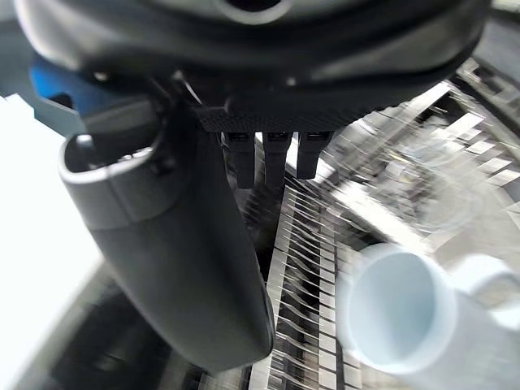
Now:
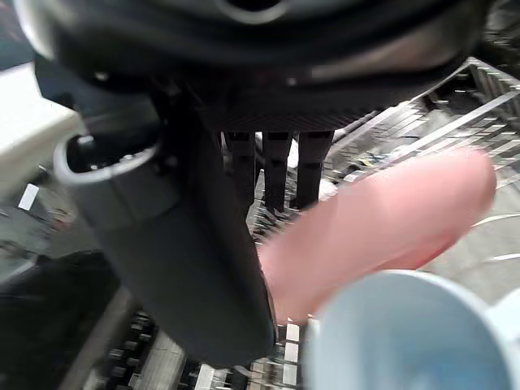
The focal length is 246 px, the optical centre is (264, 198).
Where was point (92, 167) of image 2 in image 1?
on the gripper
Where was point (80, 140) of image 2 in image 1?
on the gripper
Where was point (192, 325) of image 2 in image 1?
on the gripper
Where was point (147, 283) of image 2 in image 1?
on the gripper
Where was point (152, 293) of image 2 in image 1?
on the gripper
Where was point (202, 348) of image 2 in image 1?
on the gripper
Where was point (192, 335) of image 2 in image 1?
on the gripper
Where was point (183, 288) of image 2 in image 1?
on the gripper
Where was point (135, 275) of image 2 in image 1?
on the gripper
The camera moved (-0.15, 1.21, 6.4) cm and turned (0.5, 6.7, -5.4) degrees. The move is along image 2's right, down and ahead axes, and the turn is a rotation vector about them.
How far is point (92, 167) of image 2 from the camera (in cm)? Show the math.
Same point in image 1: it moves with the camera, so can't triangulate
Depth ≈ 5.5 cm
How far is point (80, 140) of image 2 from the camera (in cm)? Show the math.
Same point in image 1: it moves with the camera, so can't triangulate
Depth ≈ 5.4 cm
